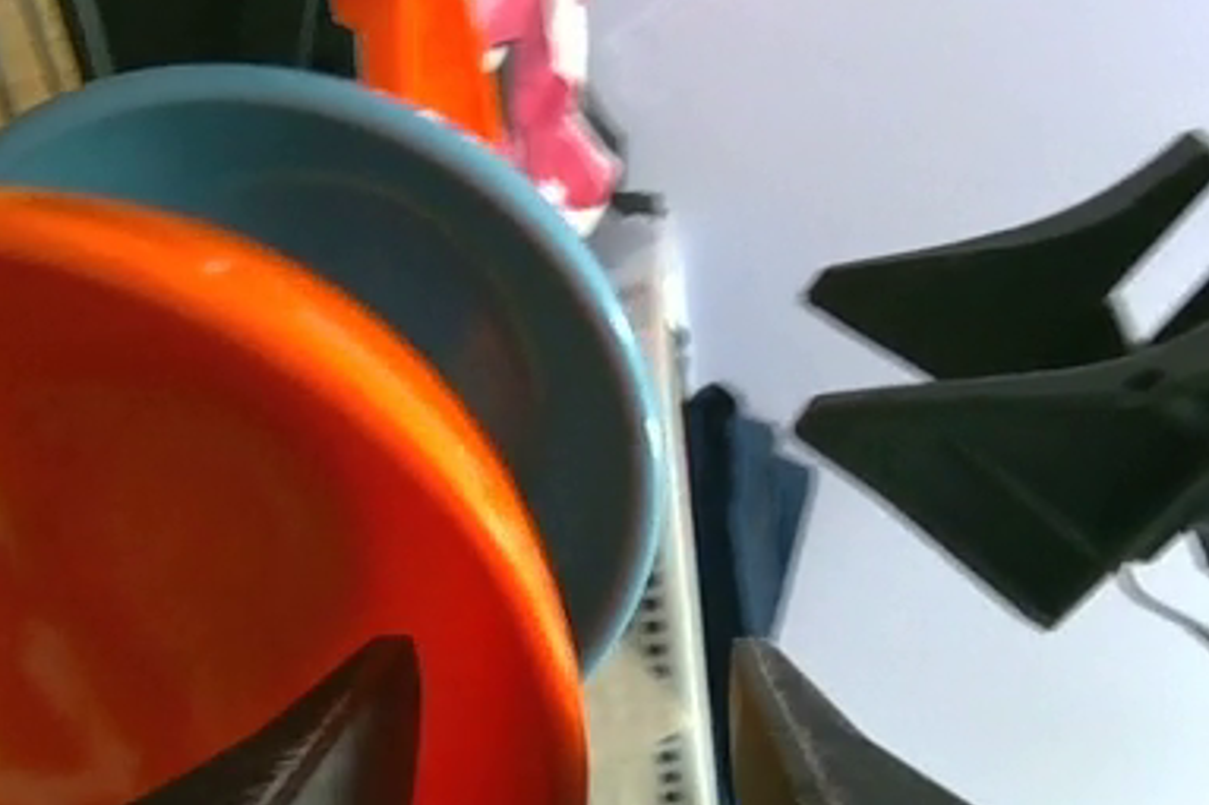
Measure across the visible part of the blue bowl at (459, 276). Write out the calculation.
True size ≈ 9.4 cm
Opposite edges: (111, 79), (664, 509)
Size in the image = sqrt((664 - 111)^2 + (509 - 79)^2) = 701 px
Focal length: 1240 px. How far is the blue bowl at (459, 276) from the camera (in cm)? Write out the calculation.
Depth = focal length * true size / size in the image = 1240 * 9.4 / 701 = 16.6 cm
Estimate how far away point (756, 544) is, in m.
0.68
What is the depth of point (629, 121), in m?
0.65
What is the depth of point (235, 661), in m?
0.17
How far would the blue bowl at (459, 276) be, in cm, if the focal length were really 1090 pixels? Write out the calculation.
Depth = focal length * true size / size in the image = 1090 * 9.4 / 701 = 14.6 cm
